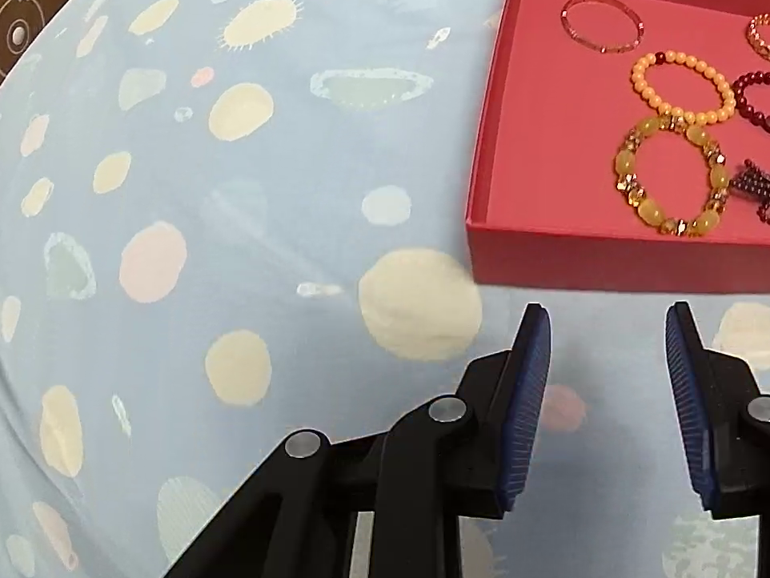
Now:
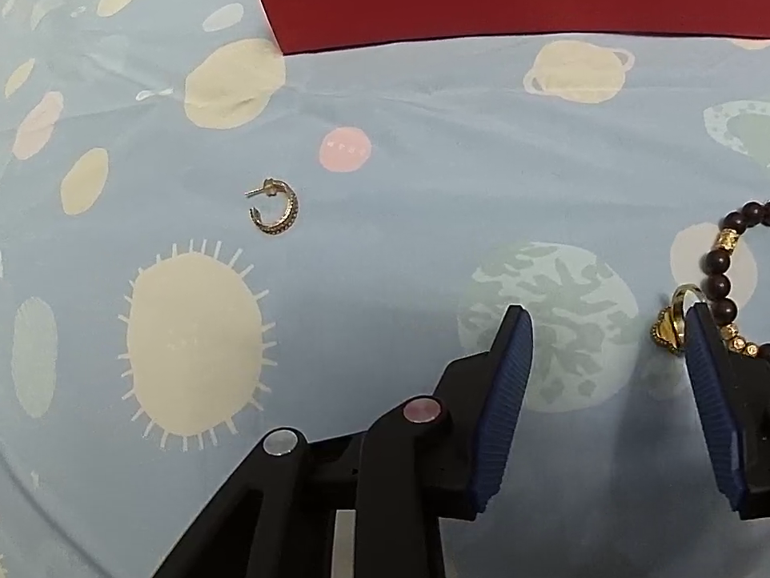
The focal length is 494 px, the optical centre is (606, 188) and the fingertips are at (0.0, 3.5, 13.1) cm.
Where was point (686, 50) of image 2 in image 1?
out of view
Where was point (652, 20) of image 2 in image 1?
out of view
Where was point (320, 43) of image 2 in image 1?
[515, 281]
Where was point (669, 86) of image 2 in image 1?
out of view
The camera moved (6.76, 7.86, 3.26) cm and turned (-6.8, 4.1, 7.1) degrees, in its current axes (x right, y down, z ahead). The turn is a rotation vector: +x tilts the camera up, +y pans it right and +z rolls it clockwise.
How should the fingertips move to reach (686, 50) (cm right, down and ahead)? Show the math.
Match in image 1: out of view, so can't triangulate
Depth by eye ≈ 20.2 cm
Right of the camera ≈ 3.4 cm
Down from the camera ≈ -5.9 cm
From the fingertips = (right, down, depth) − fingertips = (3.4, -5.9, 20.2) − (0.0, 3.5, 13.1) = (3.4, -9.4, 7.1) cm
If I closed now, would that point be between the fingertips? no
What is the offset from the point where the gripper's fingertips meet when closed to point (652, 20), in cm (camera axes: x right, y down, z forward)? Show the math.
Match in image 1: out of view, so can't triangulate
Depth by eye ≈ 19.5 cm
Right of the camera ≈ 1.9 cm
Down from the camera ≈ -6.9 cm
From the fingertips = (right, down, depth) − fingertips = (1.9, -6.9, 19.5) − (0.0, 3.5, 13.1) = (1.9, -10.4, 6.4) cm
If I closed now, would that point be between the fingertips? no
